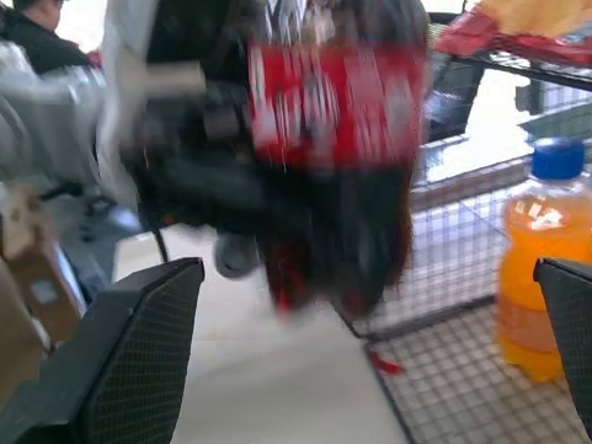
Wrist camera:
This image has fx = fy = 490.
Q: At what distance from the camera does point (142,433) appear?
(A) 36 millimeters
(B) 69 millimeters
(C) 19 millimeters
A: B
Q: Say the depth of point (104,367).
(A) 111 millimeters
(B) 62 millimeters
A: B
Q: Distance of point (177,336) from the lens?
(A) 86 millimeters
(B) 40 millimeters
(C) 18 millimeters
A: A
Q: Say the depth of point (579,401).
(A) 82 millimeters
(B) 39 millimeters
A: A
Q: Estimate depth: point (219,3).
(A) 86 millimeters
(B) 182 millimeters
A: B
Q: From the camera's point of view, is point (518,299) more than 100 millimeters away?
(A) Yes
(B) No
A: A
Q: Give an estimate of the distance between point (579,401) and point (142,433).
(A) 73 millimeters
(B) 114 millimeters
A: A
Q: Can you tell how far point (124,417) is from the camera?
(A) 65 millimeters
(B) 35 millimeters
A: A
